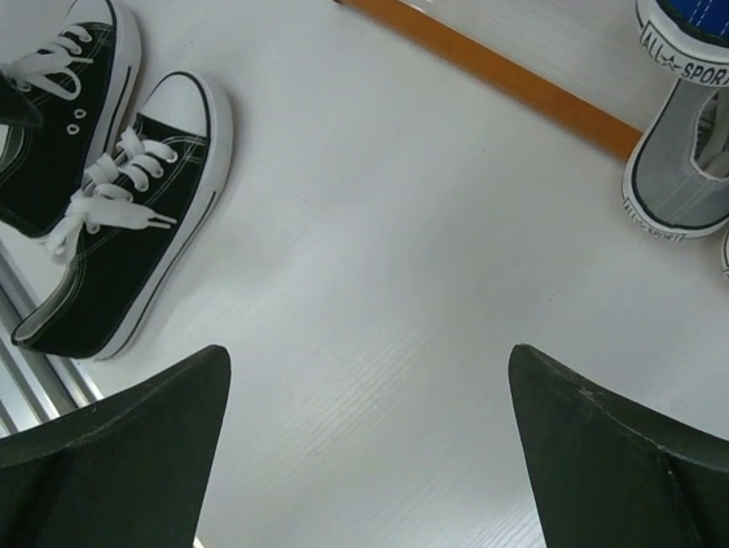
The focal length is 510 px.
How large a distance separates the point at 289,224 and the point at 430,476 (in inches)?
8.58

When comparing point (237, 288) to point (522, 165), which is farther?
point (237, 288)

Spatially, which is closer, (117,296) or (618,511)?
(618,511)

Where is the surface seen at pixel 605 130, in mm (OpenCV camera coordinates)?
(164, -98, 341)

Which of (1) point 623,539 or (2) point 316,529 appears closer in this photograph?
(1) point 623,539

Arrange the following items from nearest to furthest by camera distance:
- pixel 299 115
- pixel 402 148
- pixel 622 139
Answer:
1. pixel 622 139
2. pixel 402 148
3. pixel 299 115

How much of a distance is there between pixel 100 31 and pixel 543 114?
0.386 metres

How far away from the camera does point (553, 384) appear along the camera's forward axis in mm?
113

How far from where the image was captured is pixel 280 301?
1.308 ft

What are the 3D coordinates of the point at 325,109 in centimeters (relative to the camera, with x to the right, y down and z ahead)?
(-3.2, -13.6, 42.6)

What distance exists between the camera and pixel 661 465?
7.0cm

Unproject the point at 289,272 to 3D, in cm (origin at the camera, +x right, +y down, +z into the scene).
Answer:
(-5.9, -0.1, 40.2)

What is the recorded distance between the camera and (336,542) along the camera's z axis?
0.347 meters

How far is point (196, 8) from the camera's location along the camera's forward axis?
48.9cm

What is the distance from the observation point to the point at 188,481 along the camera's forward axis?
11.7cm

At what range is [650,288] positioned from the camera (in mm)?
329

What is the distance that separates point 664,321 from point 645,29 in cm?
20.0

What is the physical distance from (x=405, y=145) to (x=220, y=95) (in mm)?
162

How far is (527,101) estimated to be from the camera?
1.202 ft

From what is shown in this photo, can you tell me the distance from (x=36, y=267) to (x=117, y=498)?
46.8 cm

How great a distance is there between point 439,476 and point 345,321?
12.8cm

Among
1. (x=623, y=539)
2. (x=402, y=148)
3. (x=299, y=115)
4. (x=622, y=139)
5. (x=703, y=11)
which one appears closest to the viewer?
(x=623, y=539)

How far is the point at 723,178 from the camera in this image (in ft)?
0.813
